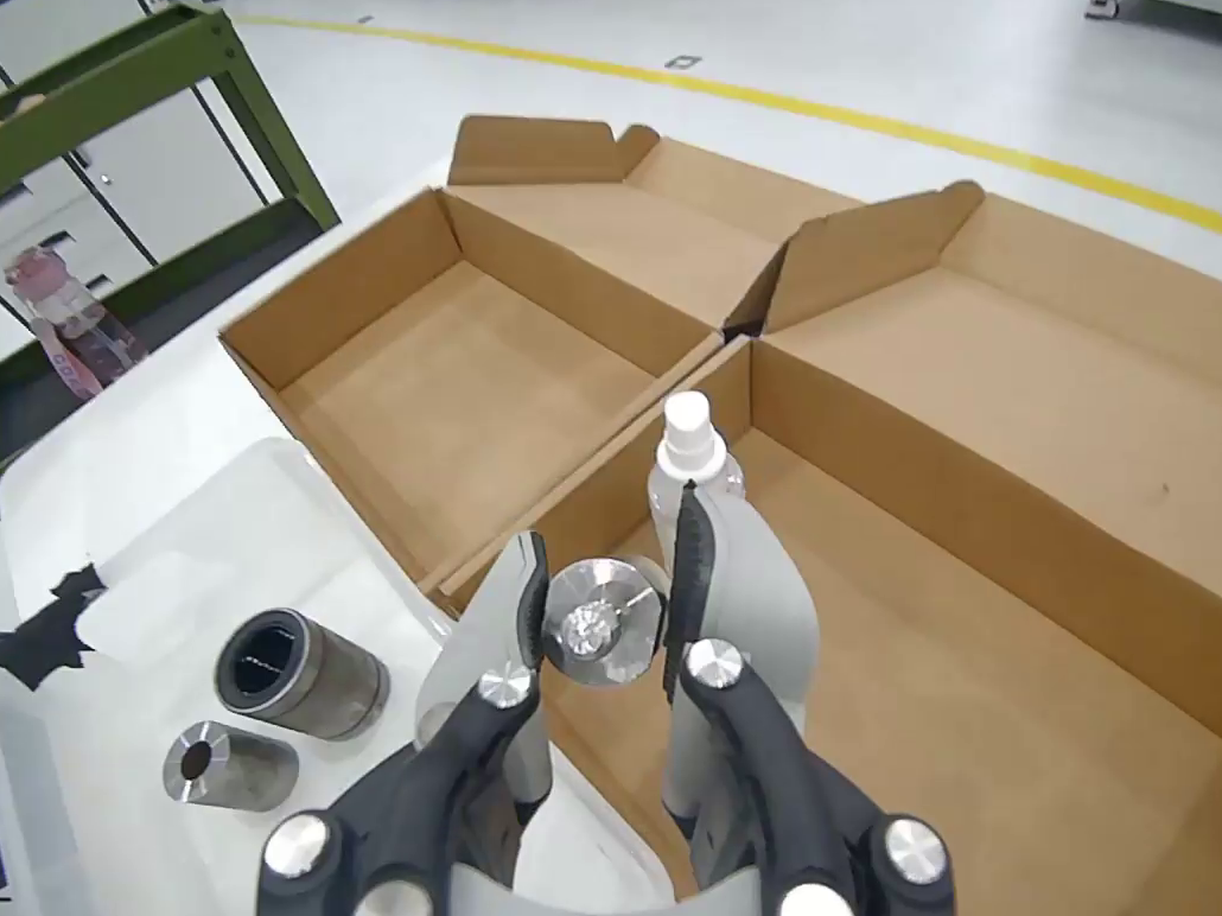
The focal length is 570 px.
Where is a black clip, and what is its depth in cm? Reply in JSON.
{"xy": [57, 630], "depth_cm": 26.8}
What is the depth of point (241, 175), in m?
1.80
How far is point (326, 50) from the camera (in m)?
3.27
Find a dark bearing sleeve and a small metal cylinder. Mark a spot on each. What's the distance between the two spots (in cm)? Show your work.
Dark bearing sleeve: at (301, 674), depth ≈ 25.5 cm
Small metal cylinder: at (226, 768), depth ≈ 26.1 cm
Gap in the image plane ≈ 6.3 cm
Depth gap = 26.1 - 25.5 = 0.6 cm
Distance = sqrt(gap in the image plane^2 + depth gap^2) = sqrt(6.3^2 + 0.6^2) = 6.3 cm
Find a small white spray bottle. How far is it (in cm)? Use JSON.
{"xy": [691, 443], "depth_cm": 19.9}
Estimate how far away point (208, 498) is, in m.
0.29
